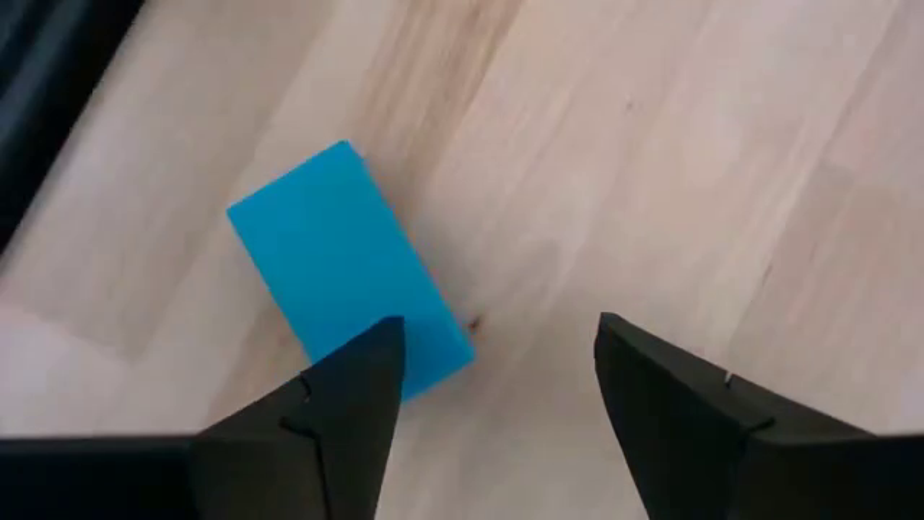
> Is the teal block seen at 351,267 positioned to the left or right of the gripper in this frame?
Left, no doubt.
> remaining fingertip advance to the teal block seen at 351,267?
Estimated 0.8cm.
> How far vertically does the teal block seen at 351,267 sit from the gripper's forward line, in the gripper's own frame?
Offset is 1.4cm up.
